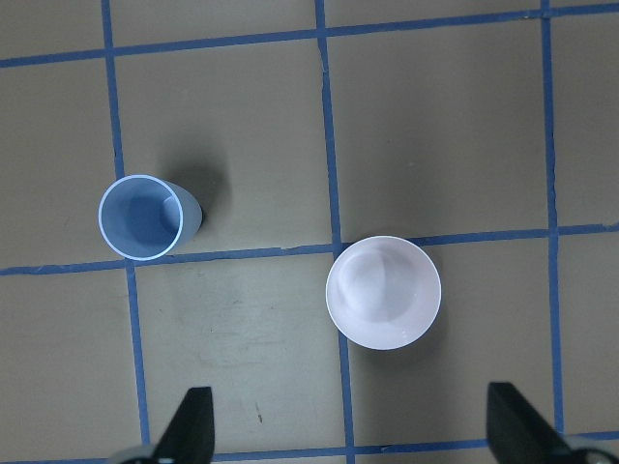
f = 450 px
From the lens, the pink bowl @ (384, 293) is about fifty-one centimetres away.
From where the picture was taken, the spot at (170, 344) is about fifty-three centimetres away.
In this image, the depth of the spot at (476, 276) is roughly fifty-one centimetres.
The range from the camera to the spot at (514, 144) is forty-nine centimetres.
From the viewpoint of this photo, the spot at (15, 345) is fifty-four centimetres away.
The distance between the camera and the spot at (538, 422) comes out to twelve centimetres.
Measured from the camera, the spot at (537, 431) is eleven centimetres away.
